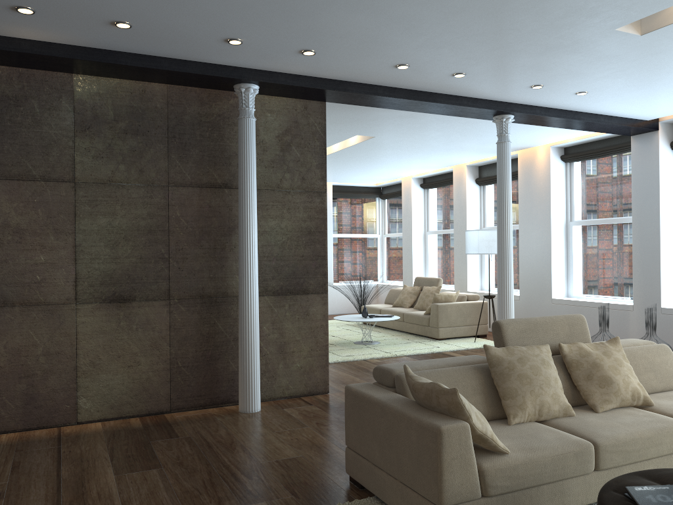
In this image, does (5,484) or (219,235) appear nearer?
(5,484)

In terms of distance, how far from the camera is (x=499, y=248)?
21.1 feet

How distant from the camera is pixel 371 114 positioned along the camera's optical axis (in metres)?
6.75

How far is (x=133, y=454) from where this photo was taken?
13.4ft

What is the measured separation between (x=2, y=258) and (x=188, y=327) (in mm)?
1576

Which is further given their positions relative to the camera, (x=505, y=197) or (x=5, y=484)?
(x=505, y=197)

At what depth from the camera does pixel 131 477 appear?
366cm

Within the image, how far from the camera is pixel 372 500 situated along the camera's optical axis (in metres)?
3.22

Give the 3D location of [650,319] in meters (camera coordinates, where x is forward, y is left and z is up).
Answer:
(6.85, -3.69, -0.78)

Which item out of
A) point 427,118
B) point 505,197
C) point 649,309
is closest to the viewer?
point 505,197

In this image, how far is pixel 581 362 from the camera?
3.78 meters

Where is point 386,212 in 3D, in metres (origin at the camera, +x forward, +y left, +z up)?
(14.14, -1.20, 0.98)

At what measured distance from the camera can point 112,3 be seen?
3.71 meters

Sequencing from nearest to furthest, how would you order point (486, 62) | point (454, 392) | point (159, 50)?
point (454, 392), point (159, 50), point (486, 62)

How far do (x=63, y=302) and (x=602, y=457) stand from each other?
408 cm

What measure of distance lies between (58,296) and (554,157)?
7240 mm

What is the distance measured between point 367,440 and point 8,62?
389 centimetres

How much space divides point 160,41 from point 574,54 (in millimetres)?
3288

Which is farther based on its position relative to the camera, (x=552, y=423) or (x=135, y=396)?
(x=135, y=396)

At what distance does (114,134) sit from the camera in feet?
16.2

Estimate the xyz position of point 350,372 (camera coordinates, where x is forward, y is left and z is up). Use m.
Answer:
(6.82, -0.17, -1.40)

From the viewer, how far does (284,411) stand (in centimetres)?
515

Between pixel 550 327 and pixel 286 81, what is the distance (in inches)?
119
